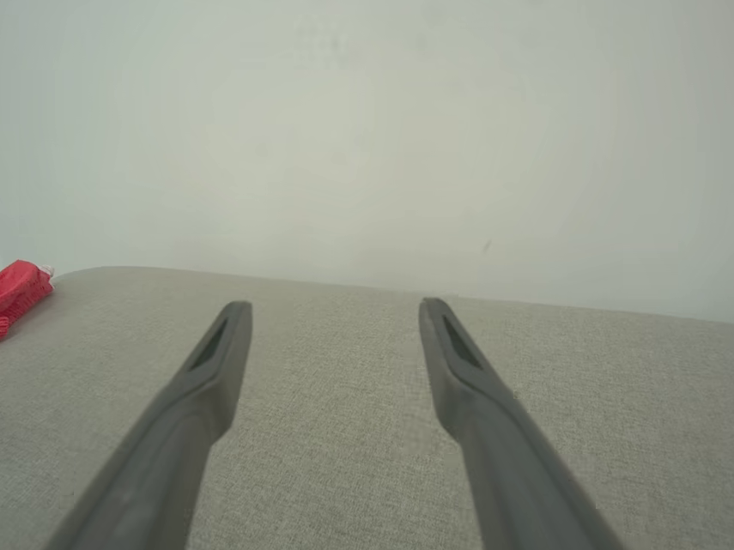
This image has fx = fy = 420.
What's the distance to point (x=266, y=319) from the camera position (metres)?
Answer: 0.368 m
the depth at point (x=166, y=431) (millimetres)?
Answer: 68 mm
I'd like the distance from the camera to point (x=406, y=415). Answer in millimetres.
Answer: 245 mm
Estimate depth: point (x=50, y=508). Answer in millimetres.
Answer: 202 mm
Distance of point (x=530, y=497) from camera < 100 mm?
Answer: yes
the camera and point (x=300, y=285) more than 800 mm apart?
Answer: no
